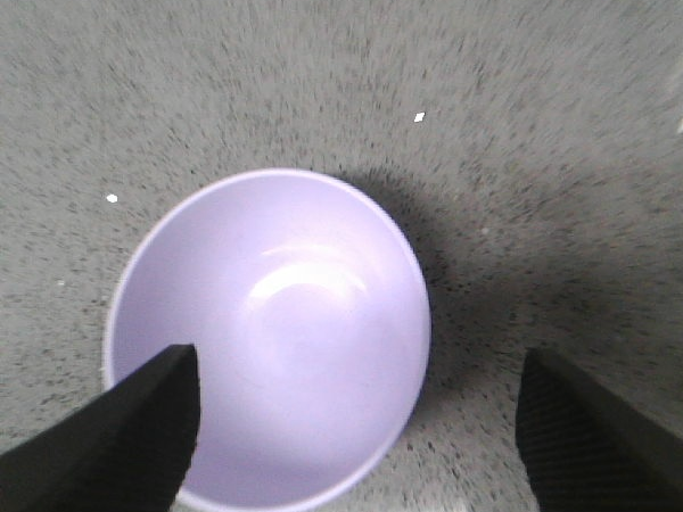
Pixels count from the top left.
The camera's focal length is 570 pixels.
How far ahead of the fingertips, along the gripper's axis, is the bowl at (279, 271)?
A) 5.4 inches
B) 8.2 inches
A
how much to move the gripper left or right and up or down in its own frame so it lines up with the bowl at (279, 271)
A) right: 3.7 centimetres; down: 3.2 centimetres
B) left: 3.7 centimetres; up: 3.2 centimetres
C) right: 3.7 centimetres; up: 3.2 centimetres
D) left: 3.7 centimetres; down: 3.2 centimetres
D
